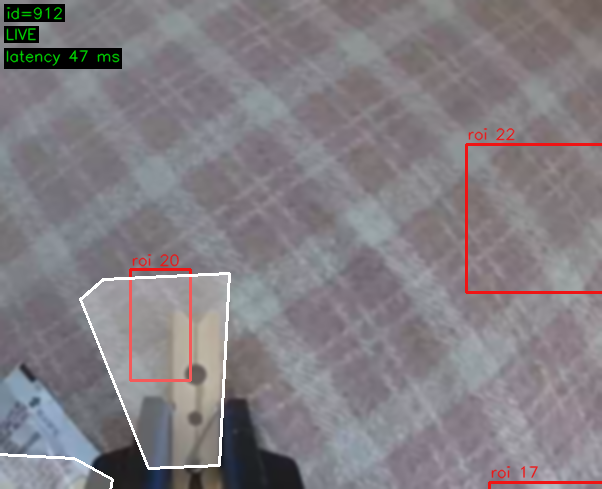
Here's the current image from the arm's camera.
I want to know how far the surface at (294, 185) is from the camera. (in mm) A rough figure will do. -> 141
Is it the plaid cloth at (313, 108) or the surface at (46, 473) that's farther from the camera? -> plaid cloth at (313, 108)
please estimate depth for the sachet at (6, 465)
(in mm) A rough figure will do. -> 115
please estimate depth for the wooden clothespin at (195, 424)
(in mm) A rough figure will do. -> 118
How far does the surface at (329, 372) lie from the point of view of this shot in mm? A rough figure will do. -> 126
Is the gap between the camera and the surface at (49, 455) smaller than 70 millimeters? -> No.
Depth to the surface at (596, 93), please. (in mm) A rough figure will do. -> 153
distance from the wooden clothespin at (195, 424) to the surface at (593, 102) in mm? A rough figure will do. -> 166
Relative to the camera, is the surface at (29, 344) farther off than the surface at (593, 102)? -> No.
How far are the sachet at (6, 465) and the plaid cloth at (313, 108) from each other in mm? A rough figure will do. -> 140
